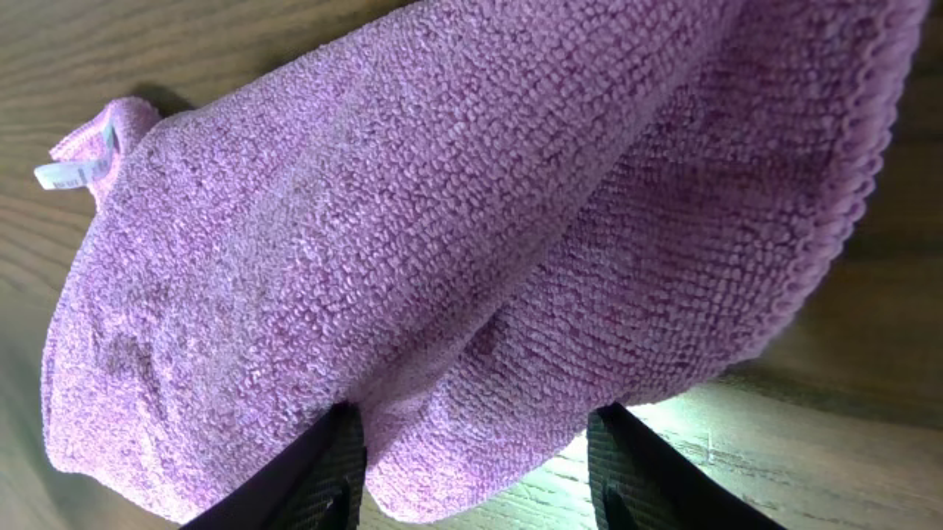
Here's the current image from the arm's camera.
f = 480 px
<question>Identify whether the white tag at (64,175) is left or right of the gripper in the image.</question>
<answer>Left, no doubt.</answer>
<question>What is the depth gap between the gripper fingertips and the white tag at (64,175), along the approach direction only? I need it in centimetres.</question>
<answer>About 11.5 centimetres along the axis.</answer>
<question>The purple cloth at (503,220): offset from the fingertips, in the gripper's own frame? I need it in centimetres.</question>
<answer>You'd move 0.6 centimetres to the right, 4.3 centimetres up and 0.7 centimetres forward.</answer>
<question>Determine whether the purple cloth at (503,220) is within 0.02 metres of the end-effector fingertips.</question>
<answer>No.</answer>
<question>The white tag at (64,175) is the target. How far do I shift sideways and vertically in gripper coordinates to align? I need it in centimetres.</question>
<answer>To line the gripper up with the white tag at (64,175) in its own frame, it should move 16.4 centimetres to the left and 2.4 centimetres up.</answer>
